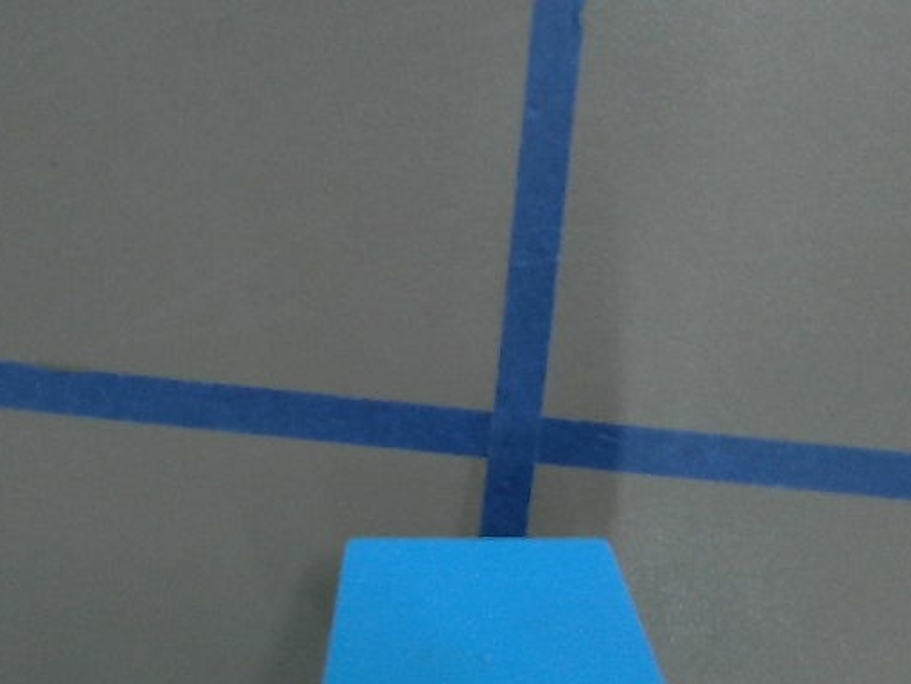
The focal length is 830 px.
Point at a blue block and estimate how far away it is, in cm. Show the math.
Position in the image: (488, 657)
Endpoints: (329, 657), (653, 657)
Size in pixels = 653 - 329 = 324 px
Real size: about 4.6 cm
Depth = focal length * real size / size in pixels = 830 * 4.6 / 324 = 11.8 cm
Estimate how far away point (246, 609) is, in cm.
17.6
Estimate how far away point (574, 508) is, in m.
0.173
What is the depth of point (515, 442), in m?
0.171
